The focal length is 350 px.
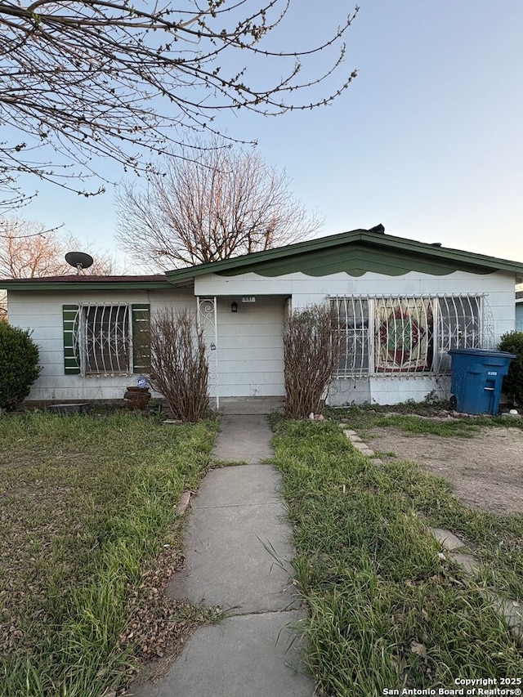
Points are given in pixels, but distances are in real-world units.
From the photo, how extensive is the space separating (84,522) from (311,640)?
6.34ft

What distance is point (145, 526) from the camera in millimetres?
2457

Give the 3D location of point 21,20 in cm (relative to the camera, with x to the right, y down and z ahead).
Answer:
(-188, -258, 276)

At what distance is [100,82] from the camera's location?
9.86 feet

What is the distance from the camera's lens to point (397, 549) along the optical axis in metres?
2.14

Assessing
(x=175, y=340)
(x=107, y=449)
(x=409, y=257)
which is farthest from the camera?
(x=409, y=257)

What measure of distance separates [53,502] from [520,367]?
719cm

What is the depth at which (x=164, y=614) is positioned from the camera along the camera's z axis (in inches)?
70.6

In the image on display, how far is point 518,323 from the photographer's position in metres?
14.7

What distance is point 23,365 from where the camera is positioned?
6.57 metres

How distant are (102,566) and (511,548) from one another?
8.19 ft

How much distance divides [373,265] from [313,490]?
4.99 meters

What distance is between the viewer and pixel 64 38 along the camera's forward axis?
8.82 ft

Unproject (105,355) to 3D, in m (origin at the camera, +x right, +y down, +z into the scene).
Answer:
(-3.34, 0.14, 7.57)

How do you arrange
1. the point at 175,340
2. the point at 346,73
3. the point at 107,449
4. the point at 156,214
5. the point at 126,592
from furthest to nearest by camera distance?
the point at 156,214 → the point at 175,340 → the point at 107,449 → the point at 346,73 → the point at 126,592

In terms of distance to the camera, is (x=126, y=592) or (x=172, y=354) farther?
(x=172, y=354)

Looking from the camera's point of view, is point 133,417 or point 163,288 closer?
point 133,417

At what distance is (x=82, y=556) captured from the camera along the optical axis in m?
2.24

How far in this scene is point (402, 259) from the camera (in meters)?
6.78

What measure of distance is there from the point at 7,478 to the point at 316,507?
3.12 m

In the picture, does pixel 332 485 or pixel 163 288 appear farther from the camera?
pixel 163 288

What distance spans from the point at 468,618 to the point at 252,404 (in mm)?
5778

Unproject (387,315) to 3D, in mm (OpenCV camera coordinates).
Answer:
(2456, -636, 6852)
